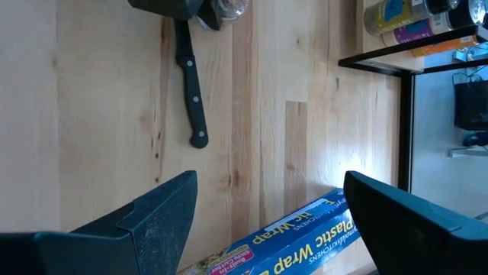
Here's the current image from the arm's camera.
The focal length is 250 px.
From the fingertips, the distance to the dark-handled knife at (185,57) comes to twenty-one centimetres.
